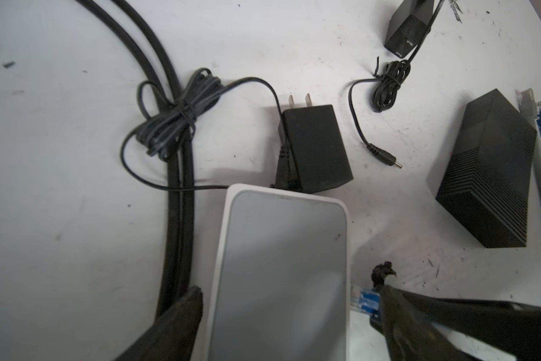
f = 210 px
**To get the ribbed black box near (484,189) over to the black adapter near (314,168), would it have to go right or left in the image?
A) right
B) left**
B

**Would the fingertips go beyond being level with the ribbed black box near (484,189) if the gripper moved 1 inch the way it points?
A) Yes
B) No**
B

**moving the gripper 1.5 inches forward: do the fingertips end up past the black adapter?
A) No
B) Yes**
A

